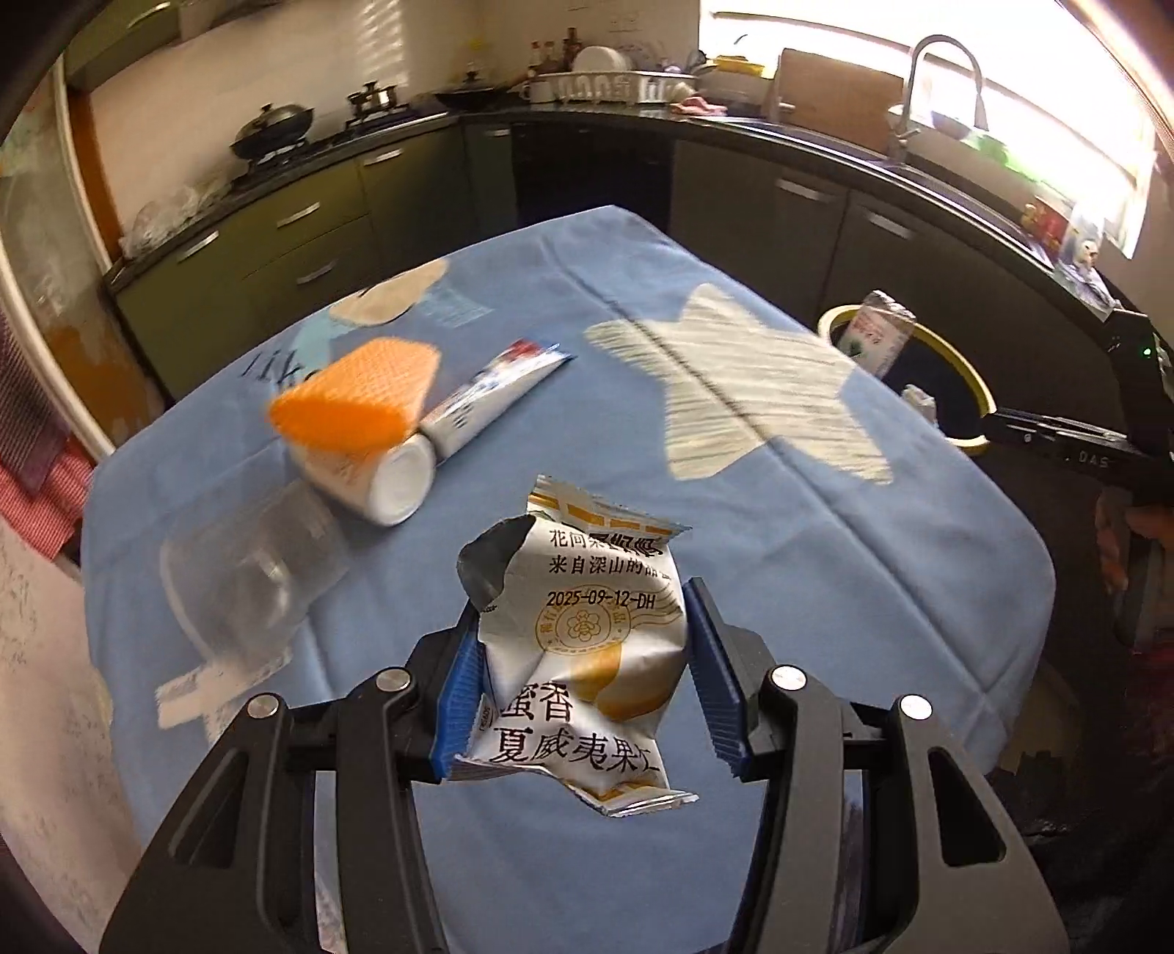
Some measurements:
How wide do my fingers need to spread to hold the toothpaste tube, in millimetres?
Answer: Around 27 millimetres, I'd say.
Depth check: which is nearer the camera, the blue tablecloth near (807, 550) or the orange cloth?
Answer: The orange cloth, I think.
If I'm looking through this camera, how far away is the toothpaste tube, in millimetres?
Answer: It's roughly 238 millimetres from the lens.
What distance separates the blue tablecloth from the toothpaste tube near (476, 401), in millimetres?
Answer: 190 millimetres or so.
